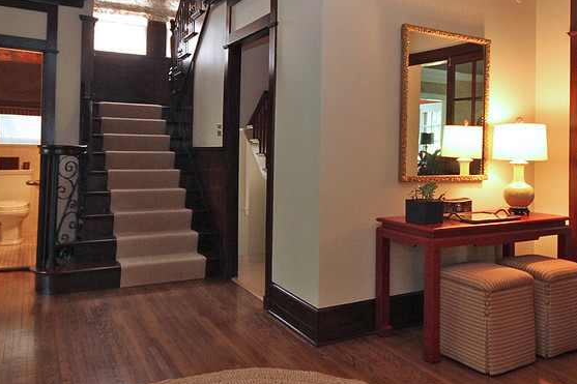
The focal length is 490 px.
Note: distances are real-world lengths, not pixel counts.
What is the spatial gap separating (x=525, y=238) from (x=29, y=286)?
3.95 meters

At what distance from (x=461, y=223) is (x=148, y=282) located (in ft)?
8.93

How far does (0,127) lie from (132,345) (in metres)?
5.23

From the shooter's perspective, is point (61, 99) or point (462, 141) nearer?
point (462, 141)

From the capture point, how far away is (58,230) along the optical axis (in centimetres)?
421

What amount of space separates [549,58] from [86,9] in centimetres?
441

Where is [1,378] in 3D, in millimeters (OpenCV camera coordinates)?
(-1449, 935, 2585)

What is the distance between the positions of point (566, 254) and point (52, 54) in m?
4.91

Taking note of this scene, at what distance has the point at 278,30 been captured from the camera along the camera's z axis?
138 inches

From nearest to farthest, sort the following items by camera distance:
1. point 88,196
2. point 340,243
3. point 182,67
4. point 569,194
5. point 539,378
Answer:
1. point 539,378
2. point 340,243
3. point 569,194
4. point 88,196
5. point 182,67

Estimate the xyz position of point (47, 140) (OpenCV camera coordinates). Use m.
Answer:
(-2.44, -0.54, 4.97)

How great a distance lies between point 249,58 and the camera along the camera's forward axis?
19.0 ft

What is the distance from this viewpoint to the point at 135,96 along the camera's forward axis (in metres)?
6.21

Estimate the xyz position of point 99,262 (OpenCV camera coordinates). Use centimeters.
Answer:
(-164, 60, 435)

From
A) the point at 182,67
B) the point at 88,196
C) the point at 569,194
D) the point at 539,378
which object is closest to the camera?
the point at 539,378

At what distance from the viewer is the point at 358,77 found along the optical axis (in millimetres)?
3102

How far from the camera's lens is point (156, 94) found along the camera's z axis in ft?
20.8

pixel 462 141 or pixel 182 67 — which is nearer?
pixel 462 141

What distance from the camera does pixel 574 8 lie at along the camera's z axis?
3.62 m

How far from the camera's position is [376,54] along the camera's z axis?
3.14 metres

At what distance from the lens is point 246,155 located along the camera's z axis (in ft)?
16.8

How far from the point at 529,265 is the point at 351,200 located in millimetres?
1153
